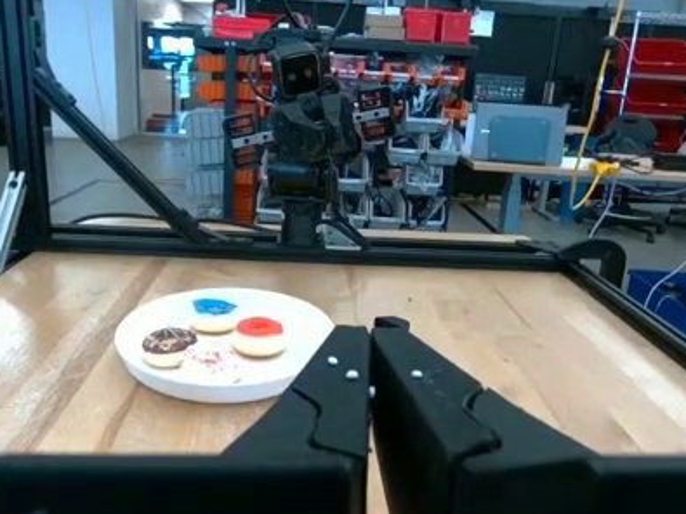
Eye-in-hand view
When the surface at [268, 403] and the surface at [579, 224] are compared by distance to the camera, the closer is the surface at [268, 403].
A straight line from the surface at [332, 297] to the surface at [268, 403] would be 226 mm long.
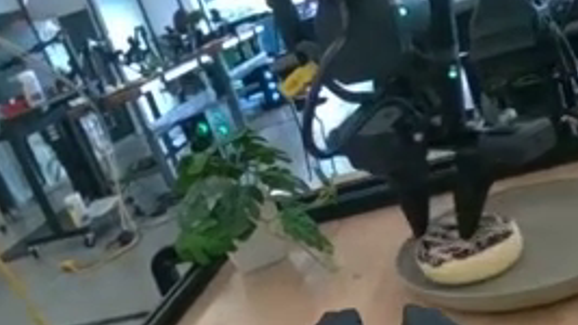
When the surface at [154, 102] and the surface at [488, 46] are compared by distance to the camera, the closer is the surface at [488, 46].
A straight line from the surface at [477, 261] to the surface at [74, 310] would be 2940 mm long.
